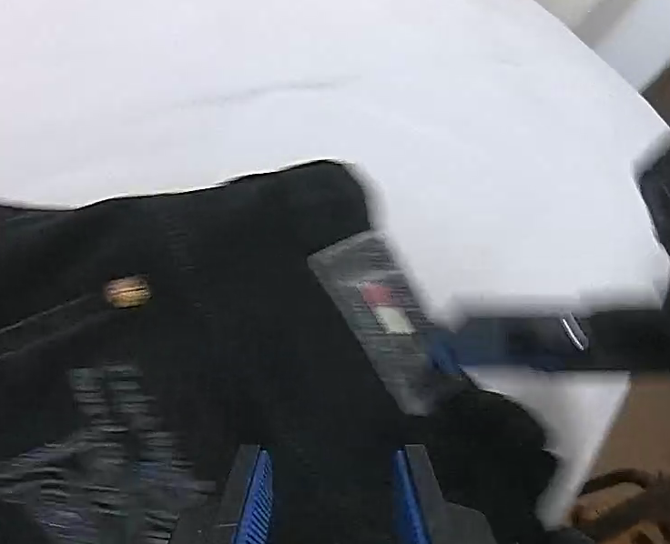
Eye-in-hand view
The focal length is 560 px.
Depth-wise, which is further back, the point at (129, 80) or the point at (53, 456)? Use a full sentence.
Of the point at (129, 80) and the point at (53, 456), the one farther from the camera is the point at (129, 80).

Depth-wise, which is further back, the point at (84, 459) or the point at (223, 137)? Use a full sentence.
Of the point at (84, 459) and the point at (223, 137), the one farther from the camera is the point at (223, 137).

Depth-wise, which is further back, the point at (87, 65) or the point at (624, 32)? Use a full sentence.
Of the point at (87, 65) and the point at (624, 32), the one farther from the camera is the point at (624, 32).

How far is the point at (562, 413) from where the picture was taken? Use a full sentence.
Seen from the camera, the point at (562, 413) lies at a depth of 33.0 cm.

How far is it from the point at (223, 137) over to the point at (87, 65)? Use a full sentence.
The actual distance between the point at (223, 137) and the point at (87, 65) is close to 11.3 cm.

Next, the distance between the point at (562, 413) and the point at (84, 459). Use a full sentence.
The segment joining the point at (562, 413) and the point at (84, 459) has a length of 27.7 cm.

Let me check the distance from the point at (624, 32) to the point at (129, 80). Use a full sentence.
Going straight from the point at (624, 32) to the point at (129, 80) covers 241.4 cm.

